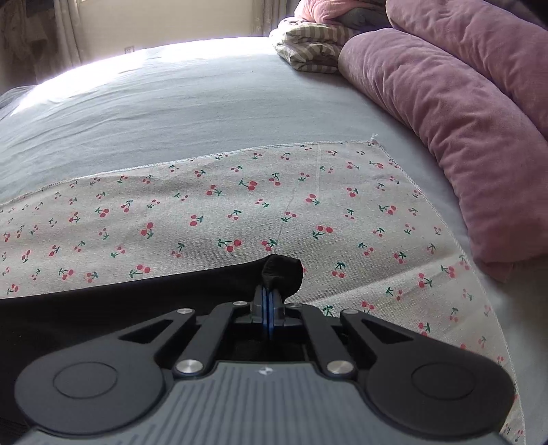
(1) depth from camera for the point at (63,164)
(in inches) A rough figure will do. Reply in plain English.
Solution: In camera coordinates, the point at (63,164) has a depth of 10 inches.
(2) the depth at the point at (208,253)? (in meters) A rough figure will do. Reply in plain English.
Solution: The camera sees the point at (208,253) at a depth of 0.19 meters.
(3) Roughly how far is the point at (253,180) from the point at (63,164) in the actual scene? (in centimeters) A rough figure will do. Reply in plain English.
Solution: Going straight from the point at (253,180) to the point at (63,164) covers 27 centimeters.
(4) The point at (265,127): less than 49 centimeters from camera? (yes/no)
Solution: Yes.
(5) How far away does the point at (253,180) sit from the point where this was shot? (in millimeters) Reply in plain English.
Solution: Measured from the camera, the point at (253,180) is 248 millimeters away.
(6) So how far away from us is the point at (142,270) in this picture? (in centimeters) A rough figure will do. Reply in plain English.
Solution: The depth of the point at (142,270) is 18 centimeters.
